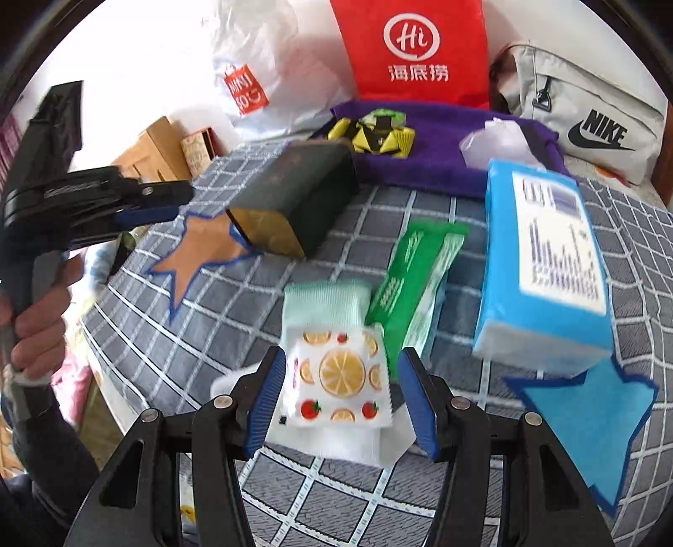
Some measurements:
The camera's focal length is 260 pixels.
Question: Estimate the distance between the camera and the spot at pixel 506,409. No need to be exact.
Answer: 123 mm

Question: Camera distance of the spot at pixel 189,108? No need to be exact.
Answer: 599 mm

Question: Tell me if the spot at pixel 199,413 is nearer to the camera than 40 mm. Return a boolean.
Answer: false

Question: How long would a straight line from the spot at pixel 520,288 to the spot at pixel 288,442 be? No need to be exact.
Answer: 154 mm

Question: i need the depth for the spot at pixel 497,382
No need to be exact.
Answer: 136 mm

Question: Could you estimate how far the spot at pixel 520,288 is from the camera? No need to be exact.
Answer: 112 mm

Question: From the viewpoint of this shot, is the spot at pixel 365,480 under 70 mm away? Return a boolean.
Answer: false

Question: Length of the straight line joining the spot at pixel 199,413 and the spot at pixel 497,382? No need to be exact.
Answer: 162 mm

